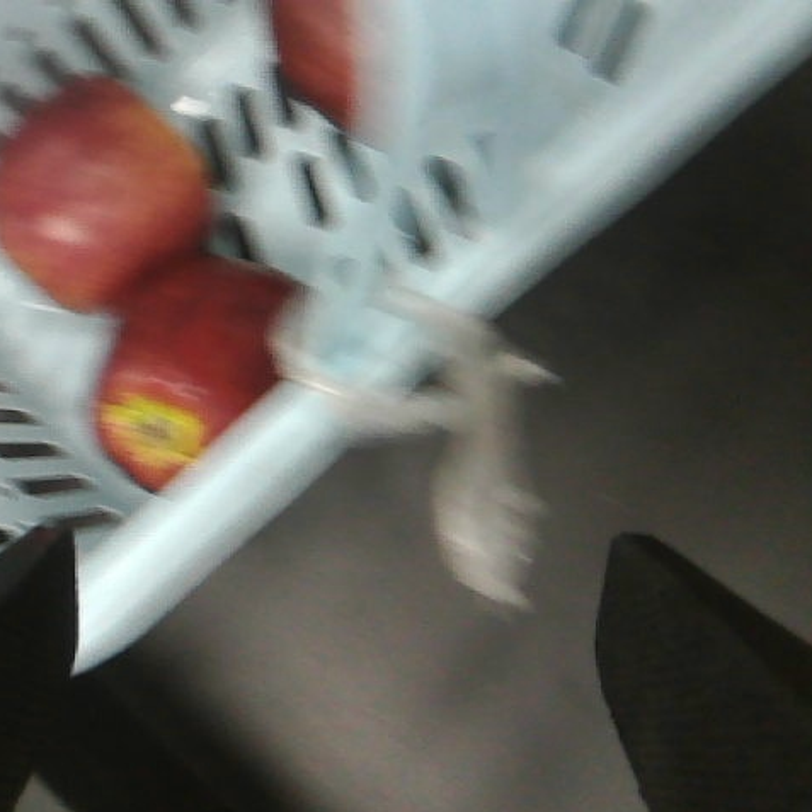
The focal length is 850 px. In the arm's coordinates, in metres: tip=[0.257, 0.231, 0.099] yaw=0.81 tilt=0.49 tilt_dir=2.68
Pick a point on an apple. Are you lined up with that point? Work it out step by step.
Apple: at (188, 368)
Spot straight below the gripper: (424, 517)
Gap right in the picture ≈ -0.068 m
Gap up in the picture ≈ 0.047 m
Picture right, in the arm's axes = (cos(yaw), sin(yaw)) = (cos(0.81), sin(0.81)) = (0.689, 0.724)
Picture up, in the arm's axes = (-sin(yaw), cos(yaw)) = (-0.724, 0.689)
Move = gap right × picture right + gap up × picture up = -0.068 × (0.689, 0.724) + 0.047 × (-0.724, 0.689) = (-0.081, -0.017) m
New position = tip + move = (0.257, 0.231) + (-0.081, -0.017) = (0.176, 0.214) m
Length of the move = √((-0.081)² + (-0.017)²) = 0.083 m
Lined up (within 0.02 m)? 0.083 ≥ 0.02, so no
